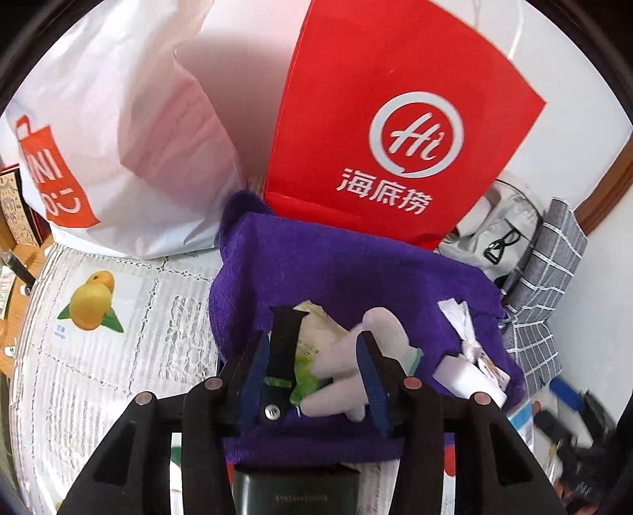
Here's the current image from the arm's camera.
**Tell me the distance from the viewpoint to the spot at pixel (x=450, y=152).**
It's 17.1 centimetres away.

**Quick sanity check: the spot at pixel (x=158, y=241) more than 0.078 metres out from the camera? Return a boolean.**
True

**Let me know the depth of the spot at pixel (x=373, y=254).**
Approximately 26.4 centimetres.

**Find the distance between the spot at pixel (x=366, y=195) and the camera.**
Somewhere near 22.1 centimetres.

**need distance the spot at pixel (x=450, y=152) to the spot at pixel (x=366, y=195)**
Somewhere around 9.3 centimetres.

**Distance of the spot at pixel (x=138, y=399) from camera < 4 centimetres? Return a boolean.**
False

